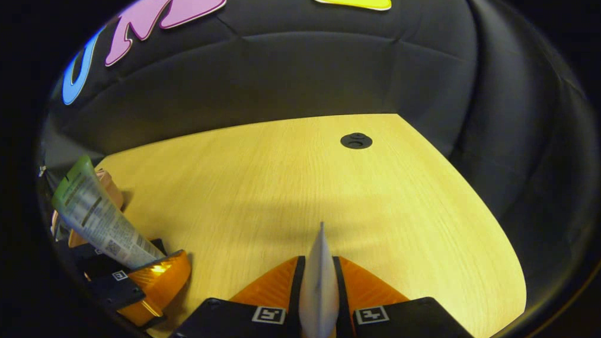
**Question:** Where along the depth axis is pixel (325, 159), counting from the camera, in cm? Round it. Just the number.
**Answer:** 28

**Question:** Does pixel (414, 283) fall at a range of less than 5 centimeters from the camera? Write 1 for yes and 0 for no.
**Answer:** 0

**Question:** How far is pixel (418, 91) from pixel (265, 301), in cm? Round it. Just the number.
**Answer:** 51

